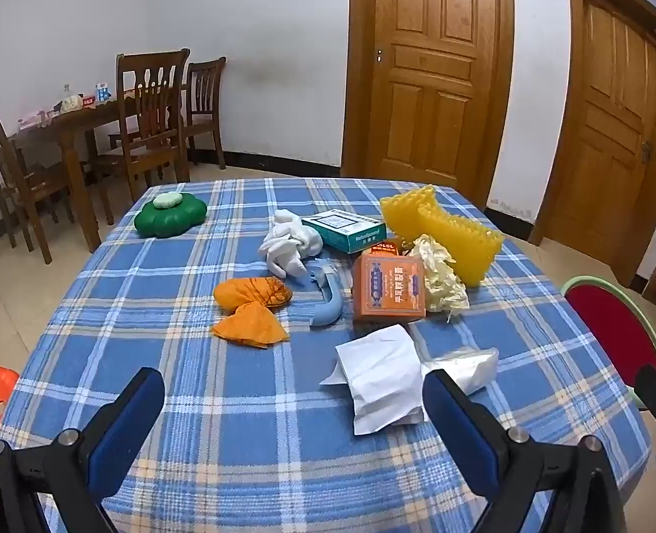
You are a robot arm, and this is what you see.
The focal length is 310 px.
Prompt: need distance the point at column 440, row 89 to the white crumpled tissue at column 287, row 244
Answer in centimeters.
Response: The estimated distance from the white crumpled tissue at column 287, row 244 to the point at column 440, row 89 is 194.4 cm.

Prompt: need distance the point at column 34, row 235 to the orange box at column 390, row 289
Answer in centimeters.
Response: The estimated distance from the orange box at column 390, row 289 to the point at column 34, row 235 is 229.7 cm.

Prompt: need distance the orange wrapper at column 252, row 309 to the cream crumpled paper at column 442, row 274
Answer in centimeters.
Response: The estimated distance from the cream crumpled paper at column 442, row 274 to the orange wrapper at column 252, row 309 is 15.3 cm.

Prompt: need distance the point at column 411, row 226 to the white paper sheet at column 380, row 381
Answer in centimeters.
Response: The estimated distance from the white paper sheet at column 380, row 381 to the point at column 411, row 226 is 16.9 cm.

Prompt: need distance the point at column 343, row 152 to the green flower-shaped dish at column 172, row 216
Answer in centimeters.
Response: The estimated distance from the green flower-shaped dish at column 172, row 216 to the point at column 343, row 152 is 179.1 cm.

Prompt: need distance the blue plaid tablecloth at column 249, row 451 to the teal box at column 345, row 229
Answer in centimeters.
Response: The estimated distance from the teal box at column 345, row 229 to the blue plaid tablecloth at column 249, row 451 is 21.5 cm.

